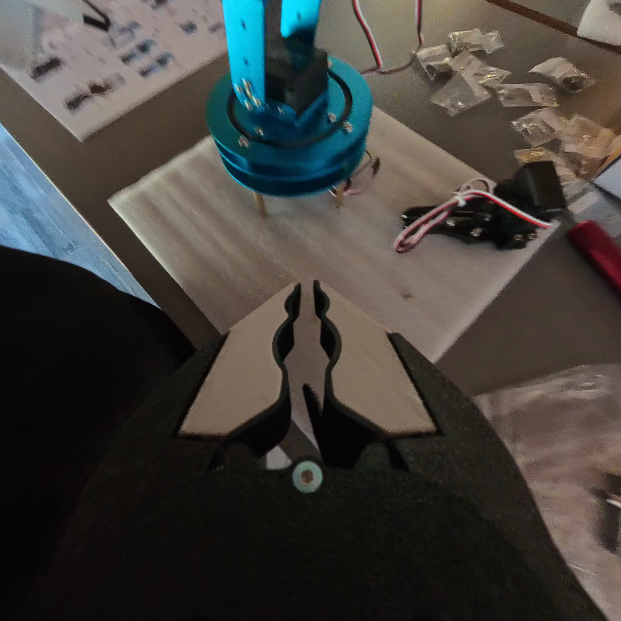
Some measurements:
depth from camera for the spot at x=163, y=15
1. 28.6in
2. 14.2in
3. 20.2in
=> 2
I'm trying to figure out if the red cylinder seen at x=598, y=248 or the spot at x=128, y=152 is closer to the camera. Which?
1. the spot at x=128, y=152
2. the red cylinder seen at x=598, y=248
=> 2
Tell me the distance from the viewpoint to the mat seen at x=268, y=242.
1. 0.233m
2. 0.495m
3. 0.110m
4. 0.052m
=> 1
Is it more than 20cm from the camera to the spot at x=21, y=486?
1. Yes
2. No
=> 2
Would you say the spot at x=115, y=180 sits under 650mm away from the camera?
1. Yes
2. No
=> 1
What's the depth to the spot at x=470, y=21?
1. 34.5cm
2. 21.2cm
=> 1
